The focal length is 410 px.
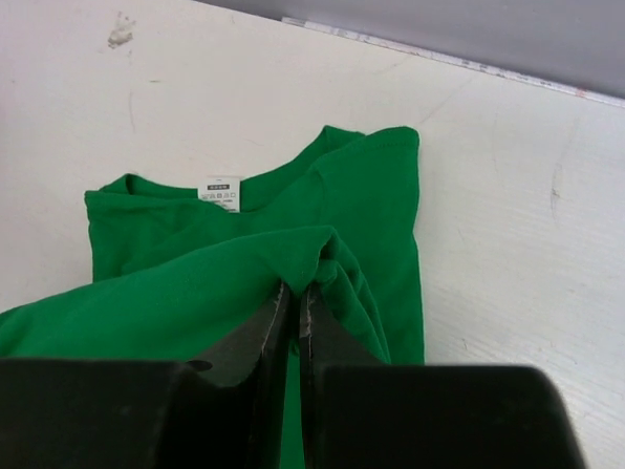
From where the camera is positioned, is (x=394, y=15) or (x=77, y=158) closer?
(x=394, y=15)

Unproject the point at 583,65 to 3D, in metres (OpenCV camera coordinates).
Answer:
(0.166, -0.103, 0.250)

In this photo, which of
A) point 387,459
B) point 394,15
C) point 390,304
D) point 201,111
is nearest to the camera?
point 387,459

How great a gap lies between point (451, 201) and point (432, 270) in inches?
1.79

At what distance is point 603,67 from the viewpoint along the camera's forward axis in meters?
0.245

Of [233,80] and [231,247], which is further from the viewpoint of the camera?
[233,80]

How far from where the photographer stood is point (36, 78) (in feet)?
1.296

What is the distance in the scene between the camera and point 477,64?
0.282 meters

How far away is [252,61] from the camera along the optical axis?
13.03 inches

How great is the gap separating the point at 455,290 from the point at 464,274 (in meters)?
0.011

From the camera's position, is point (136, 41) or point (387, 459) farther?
point (136, 41)

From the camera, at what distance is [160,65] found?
1.168 feet

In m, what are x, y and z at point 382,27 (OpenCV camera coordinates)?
(0.051, -0.151, 0.303)

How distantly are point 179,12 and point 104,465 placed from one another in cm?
41.3

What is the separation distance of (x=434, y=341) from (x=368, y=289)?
0.051 metres

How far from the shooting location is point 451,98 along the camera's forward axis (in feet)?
0.912

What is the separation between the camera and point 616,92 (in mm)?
255

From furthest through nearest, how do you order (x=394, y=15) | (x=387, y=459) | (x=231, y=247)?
(x=394, y=15) → (x=231, y=247) → (x=387, y=459)

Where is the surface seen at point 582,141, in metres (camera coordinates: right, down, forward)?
(0.165, -0.057, 0.249)

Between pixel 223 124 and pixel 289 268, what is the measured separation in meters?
0.211

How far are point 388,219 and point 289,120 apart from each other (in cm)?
11.3

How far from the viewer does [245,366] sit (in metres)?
0.075

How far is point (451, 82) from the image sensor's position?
0.921 feet
